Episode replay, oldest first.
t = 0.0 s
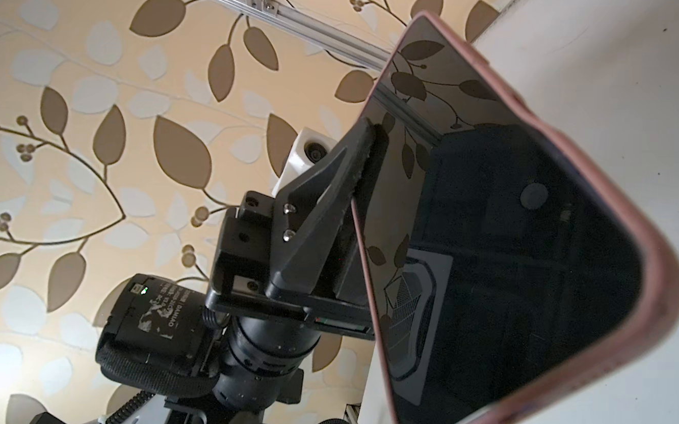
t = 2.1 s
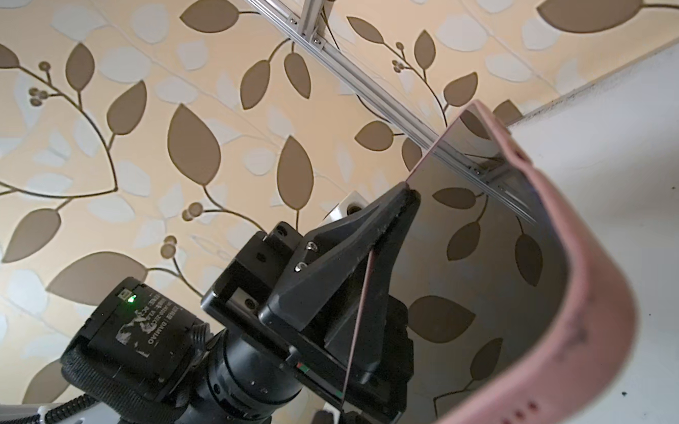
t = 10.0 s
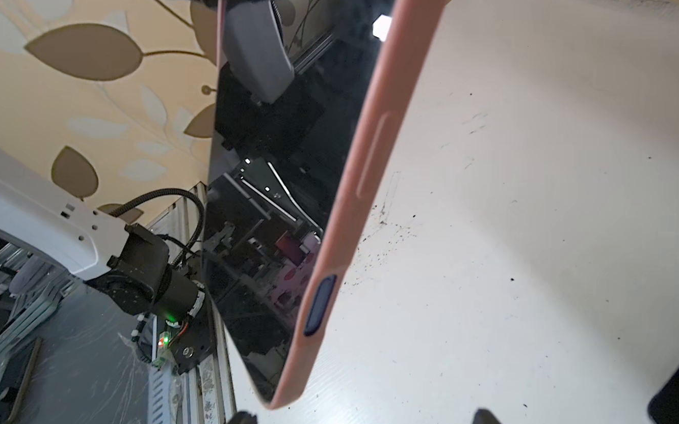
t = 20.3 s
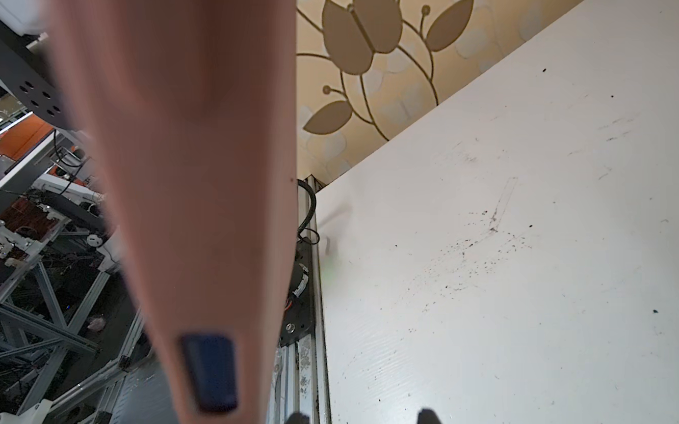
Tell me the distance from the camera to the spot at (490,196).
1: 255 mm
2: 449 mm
2
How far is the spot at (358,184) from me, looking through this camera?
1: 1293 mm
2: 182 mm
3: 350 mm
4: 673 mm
4
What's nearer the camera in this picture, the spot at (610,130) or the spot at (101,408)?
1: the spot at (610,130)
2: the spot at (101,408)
1
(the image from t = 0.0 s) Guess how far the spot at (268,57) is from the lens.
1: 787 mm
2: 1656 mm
1
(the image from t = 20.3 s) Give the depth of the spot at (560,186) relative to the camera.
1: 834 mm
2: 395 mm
2
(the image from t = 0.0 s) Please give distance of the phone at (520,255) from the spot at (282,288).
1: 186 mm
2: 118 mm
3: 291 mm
2
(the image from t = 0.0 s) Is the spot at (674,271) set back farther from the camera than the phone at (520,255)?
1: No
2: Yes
1
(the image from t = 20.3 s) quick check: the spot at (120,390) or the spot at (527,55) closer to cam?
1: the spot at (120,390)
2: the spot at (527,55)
2
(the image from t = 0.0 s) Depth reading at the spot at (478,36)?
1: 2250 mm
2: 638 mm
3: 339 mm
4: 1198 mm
2
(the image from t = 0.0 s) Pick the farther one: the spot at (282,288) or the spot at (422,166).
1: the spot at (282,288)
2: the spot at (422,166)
1
